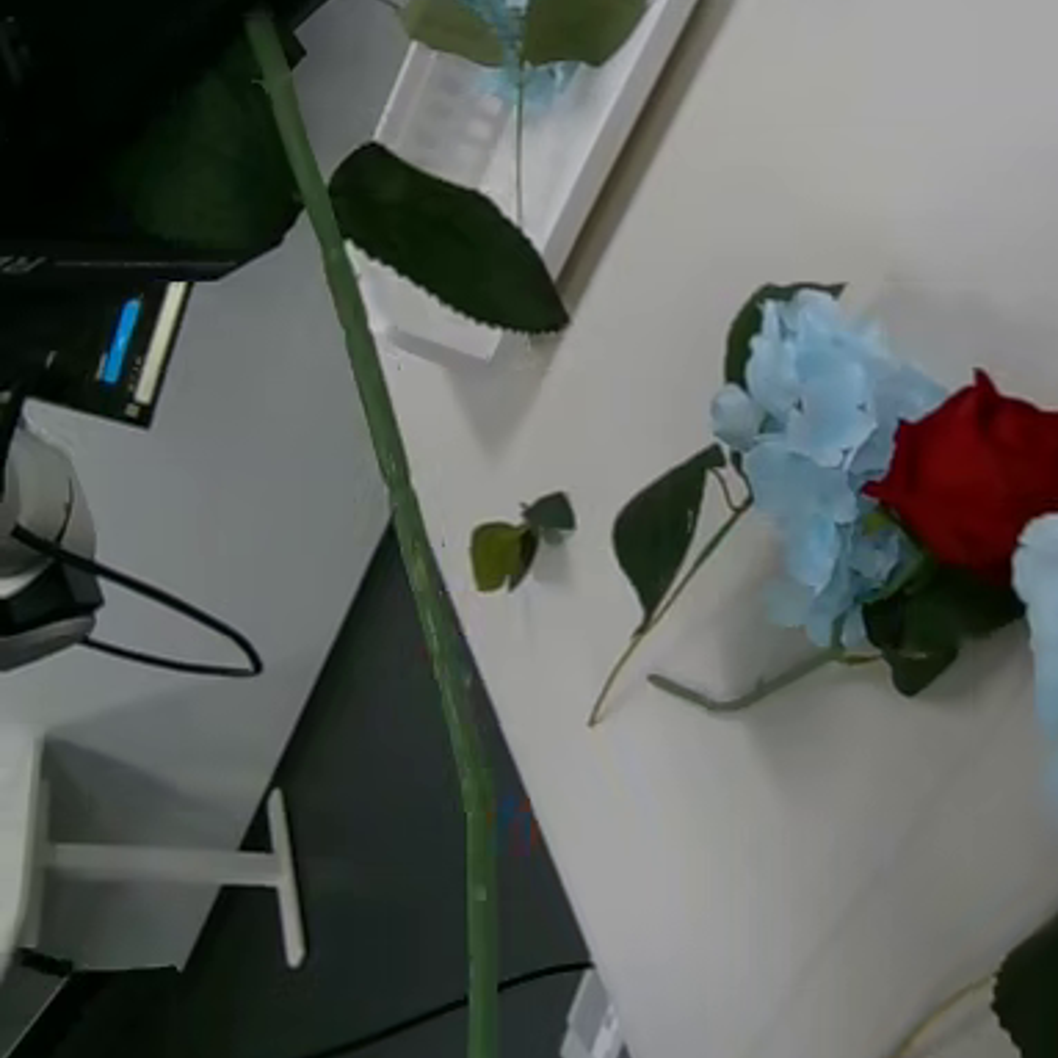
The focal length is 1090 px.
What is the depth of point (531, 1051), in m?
1.946
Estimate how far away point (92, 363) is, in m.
1.904
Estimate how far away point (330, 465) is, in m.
2.894
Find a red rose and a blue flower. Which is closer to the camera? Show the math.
Red rose: pixel (968, 479), depth: about 38.9 cm
Blue flower: pixel (816, 407), depth: about 46.4 cm
Comparison: 38.9 < 46.4
Closer: red rose
